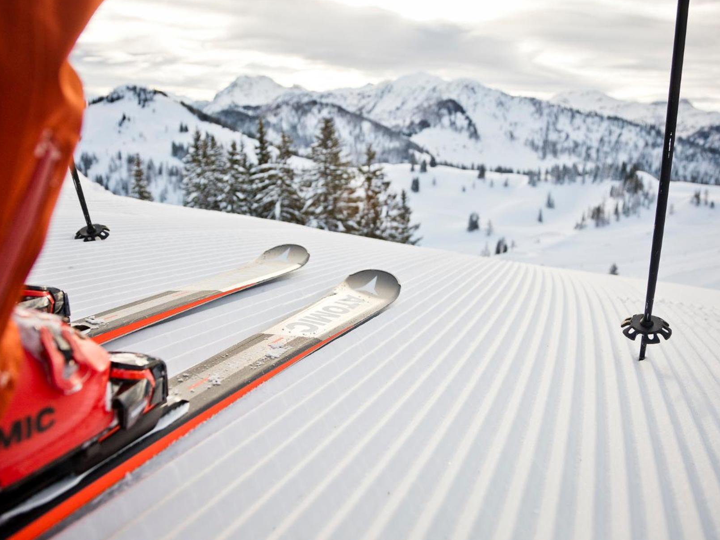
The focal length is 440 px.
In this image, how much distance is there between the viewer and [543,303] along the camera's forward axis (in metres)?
3.57

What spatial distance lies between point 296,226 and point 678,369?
600 centimetres

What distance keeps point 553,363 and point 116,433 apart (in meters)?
2.10

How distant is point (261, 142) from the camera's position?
23374 millimetres

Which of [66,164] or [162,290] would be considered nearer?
[66,164]

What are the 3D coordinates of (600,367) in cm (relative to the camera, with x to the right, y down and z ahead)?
(130, 53, 239)

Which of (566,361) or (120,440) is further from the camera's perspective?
(566,361)

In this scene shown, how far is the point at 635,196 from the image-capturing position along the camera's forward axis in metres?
79.2

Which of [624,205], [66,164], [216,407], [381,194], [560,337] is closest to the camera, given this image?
[66,164]

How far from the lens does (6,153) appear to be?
72cm

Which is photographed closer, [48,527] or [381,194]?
[48,527]

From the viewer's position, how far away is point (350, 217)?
22.5 meters

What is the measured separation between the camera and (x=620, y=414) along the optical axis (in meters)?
1.94

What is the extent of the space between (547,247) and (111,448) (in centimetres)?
6314

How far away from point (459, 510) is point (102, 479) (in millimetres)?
1072

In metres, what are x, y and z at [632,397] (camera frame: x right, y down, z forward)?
(1.28, 0.60, 2.08)

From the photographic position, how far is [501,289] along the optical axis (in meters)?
3.94

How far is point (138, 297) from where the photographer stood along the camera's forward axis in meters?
3.02

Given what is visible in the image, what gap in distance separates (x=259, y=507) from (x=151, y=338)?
4.46 ft

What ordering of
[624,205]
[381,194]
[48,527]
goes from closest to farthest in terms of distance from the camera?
[48,527], [381,194], [624,205]

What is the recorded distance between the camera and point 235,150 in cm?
2533

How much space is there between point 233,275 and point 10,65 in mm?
2904

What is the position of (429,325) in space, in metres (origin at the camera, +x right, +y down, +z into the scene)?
(0.45, 0.36, 2.86)
